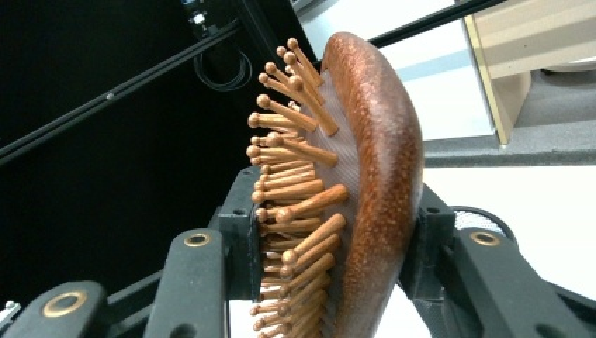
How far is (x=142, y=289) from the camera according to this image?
0.234 feet

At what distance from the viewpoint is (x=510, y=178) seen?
1.300ft

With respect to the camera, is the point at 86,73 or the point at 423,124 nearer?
the point at 86,73

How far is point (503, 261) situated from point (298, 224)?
0.166 feet

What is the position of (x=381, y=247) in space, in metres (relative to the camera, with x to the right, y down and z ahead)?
(0.019, 0.018, 0.068)

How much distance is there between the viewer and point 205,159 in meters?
1.393

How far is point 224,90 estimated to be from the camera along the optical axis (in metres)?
1.440

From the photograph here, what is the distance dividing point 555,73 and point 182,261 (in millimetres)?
2134

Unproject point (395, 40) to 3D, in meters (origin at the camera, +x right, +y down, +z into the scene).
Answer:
(0.337, -0.439, 1.040)

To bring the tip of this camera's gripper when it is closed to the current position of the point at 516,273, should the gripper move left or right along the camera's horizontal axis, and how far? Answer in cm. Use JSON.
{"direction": "right", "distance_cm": 3.7}

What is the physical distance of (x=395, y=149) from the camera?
2.60 inches

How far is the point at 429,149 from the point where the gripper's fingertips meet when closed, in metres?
1.619

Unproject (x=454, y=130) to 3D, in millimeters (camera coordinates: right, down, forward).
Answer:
(746, -181, 1440)

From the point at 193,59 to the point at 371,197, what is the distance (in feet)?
4.746

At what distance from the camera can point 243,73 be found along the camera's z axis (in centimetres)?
146.4

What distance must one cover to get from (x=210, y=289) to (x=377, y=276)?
0.037 m

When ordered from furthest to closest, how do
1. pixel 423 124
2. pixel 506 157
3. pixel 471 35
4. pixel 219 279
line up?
pixel 423 124, pixel 506 157, pixel 471 35, pixel 219 279

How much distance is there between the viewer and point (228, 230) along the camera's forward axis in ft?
0.272

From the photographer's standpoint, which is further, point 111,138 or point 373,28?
point 373,28

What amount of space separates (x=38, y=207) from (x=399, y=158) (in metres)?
1.287

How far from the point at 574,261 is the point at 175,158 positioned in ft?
4.231

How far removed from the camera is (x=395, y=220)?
6.7 centimetres

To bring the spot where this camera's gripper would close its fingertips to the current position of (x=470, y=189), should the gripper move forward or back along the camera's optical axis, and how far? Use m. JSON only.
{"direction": "forward", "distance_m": 0.301}

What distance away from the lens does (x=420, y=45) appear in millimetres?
1290

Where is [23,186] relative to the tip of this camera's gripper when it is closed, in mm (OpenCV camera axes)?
(-885, 51, 857)

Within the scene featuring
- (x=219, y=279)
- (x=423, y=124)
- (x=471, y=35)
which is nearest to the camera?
(x=219, y=279)

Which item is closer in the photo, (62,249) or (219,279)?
(219,279)
